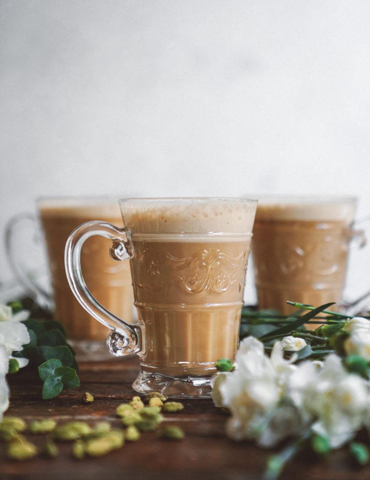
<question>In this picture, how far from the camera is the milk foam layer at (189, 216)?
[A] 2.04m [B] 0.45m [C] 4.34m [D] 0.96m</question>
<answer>B</answer>
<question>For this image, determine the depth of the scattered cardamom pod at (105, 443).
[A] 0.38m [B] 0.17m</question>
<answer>A</answer>
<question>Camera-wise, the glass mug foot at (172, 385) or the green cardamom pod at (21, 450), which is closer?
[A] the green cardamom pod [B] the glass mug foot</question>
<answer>A</answer>
